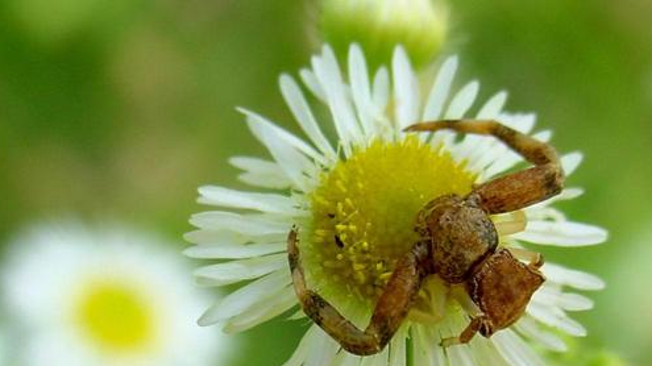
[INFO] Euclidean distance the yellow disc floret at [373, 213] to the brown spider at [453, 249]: 4 mm
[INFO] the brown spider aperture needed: 10 mm
